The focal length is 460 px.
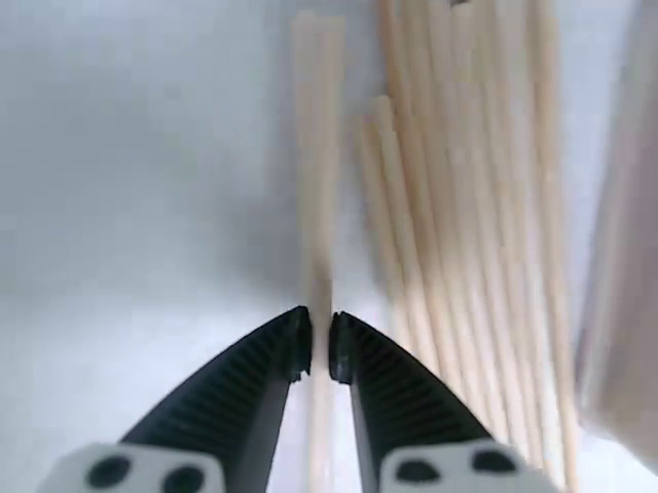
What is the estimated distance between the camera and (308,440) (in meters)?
0.139

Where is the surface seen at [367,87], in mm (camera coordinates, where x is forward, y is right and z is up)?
(117, 7, 40)

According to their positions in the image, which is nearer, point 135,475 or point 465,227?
point 135,475

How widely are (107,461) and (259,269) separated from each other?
0.060 meters

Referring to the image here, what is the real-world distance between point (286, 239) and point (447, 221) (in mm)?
44

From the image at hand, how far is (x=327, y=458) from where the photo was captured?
0.464ft

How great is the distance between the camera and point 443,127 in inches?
4.74

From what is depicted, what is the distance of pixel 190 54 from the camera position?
0.109 meters

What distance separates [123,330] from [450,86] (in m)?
0.106

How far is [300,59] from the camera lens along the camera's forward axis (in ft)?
0.373

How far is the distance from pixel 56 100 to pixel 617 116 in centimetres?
14.3

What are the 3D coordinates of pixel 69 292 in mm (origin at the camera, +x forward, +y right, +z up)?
(118, -69, -12)

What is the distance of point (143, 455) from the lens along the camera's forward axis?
7.4cm

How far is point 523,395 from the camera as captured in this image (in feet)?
0.469

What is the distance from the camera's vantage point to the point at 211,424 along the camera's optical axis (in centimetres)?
8.5

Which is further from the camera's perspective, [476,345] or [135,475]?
[476,345]

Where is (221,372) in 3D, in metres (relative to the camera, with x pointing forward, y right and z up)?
(0.099, -0.025, -0.027)

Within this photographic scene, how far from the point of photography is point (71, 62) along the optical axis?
0.347ft

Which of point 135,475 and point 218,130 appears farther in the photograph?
point 218,130

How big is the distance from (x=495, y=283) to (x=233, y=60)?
9.2 cm

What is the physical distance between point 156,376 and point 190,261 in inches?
1.34
